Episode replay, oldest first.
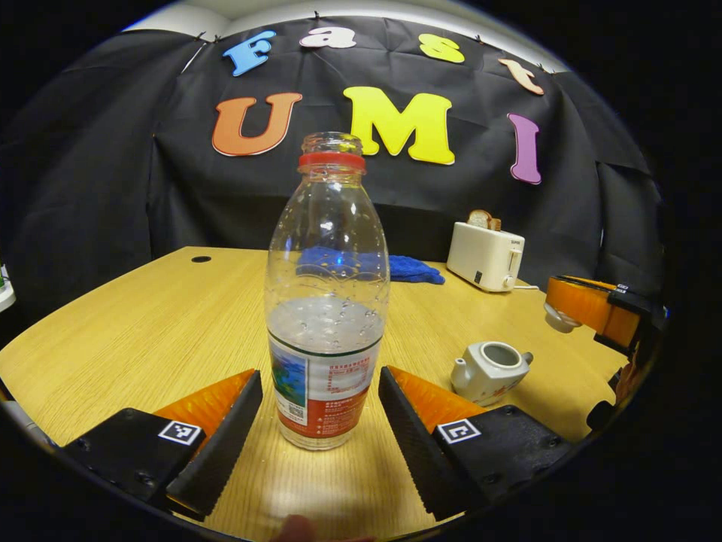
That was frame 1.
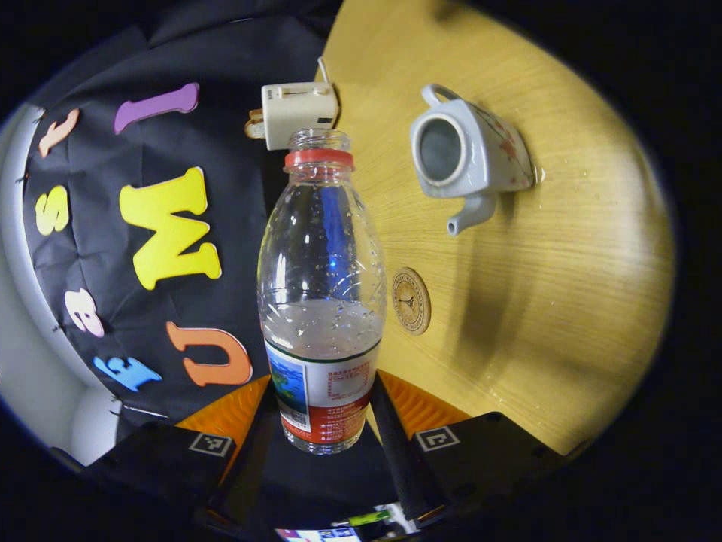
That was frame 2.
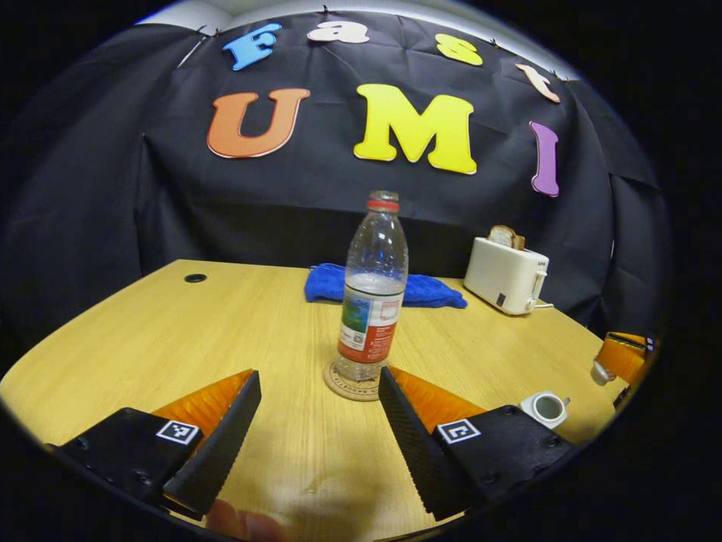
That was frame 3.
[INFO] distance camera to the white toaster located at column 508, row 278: 460 millimetres.
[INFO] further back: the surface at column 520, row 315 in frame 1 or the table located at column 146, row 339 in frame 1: The surface at column 520, row 315 in frame 1.
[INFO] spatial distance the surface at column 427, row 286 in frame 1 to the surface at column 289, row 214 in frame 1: 460 millimetres.
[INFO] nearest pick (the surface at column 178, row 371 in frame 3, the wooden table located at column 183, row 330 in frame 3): The surface at column 178, row 371 in frame 3.
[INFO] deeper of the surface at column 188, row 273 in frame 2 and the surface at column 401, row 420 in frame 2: The surface at column 188, row 273 in frame 2.
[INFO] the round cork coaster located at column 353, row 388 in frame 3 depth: 224 millimetres.
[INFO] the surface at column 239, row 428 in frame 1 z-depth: 80 millimetres.
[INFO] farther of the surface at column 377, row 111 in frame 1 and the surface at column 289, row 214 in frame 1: The surface at column 377, row 111 in frame 1.
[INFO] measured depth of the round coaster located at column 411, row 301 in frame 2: 322 millimetres.
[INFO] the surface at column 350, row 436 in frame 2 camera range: 118 millimetres.
